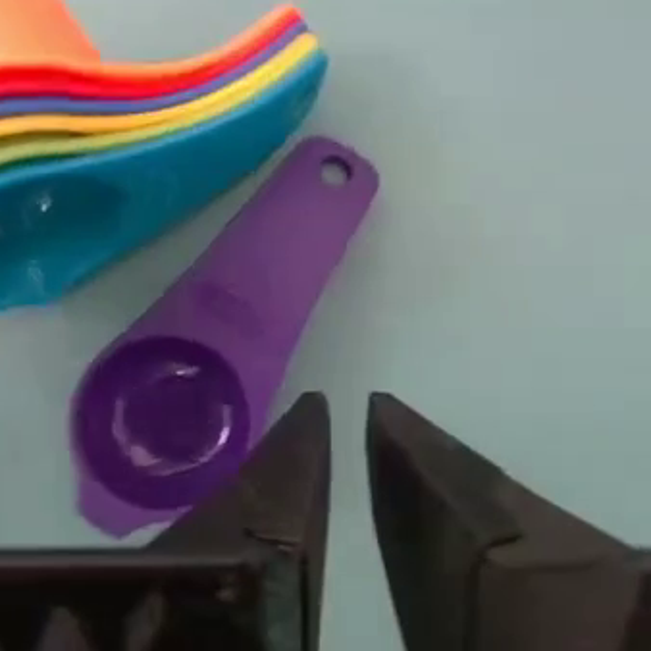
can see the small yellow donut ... Nope.
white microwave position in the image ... Can't see any white microwave.
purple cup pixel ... 208,361
